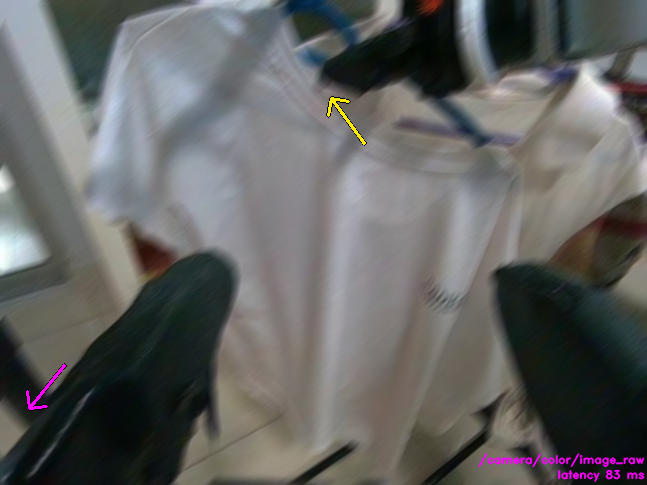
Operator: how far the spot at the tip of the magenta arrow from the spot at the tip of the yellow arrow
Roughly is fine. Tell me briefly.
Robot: Close to 31 cm.
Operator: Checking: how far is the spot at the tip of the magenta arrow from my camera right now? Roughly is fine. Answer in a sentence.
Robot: That's 29 cm.
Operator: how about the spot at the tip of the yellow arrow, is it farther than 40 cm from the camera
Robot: no
